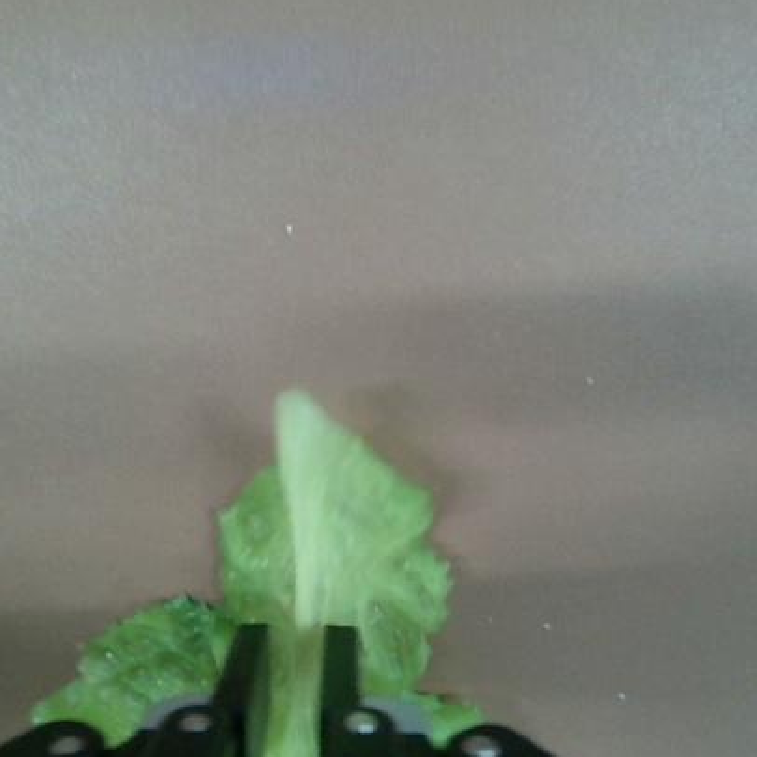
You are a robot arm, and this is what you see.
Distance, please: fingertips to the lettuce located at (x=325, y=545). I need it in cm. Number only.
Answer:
2.9
